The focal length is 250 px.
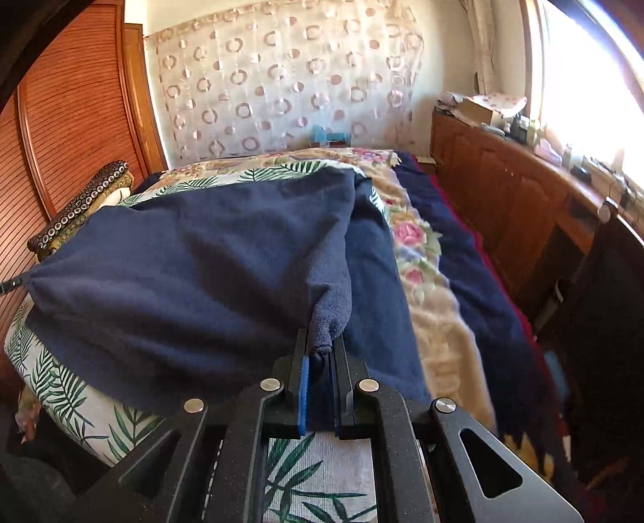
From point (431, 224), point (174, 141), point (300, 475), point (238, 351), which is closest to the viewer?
point (300, 475)

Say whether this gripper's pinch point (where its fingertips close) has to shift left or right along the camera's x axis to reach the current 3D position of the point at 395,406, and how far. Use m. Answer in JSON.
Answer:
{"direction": "right", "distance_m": 0.021}

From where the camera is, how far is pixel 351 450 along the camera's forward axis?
11.4cm

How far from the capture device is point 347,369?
86 millimetres

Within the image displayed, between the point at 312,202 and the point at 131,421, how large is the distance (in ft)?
0.920

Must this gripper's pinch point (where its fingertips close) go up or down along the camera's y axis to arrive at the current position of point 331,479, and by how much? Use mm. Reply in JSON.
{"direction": "down", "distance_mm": 71}

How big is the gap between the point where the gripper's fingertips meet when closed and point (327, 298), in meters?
0.031

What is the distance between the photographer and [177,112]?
1584mm

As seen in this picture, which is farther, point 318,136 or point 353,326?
point 318,136

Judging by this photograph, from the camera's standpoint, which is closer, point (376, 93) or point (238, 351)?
point (238, 351)

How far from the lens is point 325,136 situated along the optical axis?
1721 mm

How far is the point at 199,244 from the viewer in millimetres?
241

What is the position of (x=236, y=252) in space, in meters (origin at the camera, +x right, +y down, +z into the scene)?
(-0.075, -0.021, 0.217)

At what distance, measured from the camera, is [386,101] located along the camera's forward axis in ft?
5.087

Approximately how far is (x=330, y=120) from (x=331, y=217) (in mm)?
1875

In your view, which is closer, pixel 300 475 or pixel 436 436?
pixel 436 436

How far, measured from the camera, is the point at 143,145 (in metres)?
1.028

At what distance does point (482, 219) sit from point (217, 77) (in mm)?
2174

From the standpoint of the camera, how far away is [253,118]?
5.552 ft

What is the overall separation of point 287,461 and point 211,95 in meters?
2.293

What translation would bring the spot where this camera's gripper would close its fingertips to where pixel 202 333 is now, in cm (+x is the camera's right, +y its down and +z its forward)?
(-8.0, 0.2, 2.6)

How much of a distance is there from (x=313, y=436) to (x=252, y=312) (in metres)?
0.092

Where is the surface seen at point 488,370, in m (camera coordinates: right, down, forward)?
(0.320, 0.177, 0.371)

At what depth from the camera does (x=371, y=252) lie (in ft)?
0.727

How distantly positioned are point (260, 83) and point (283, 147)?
60.2 cm

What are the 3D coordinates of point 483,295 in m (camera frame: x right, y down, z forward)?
(0.387, 0.045, 0.502)

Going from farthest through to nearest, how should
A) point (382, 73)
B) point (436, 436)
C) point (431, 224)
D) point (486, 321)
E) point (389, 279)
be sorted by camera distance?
point (382, 73) > point (431, 224) > point (486, 321) > point (389, 279) > point (436, 436)
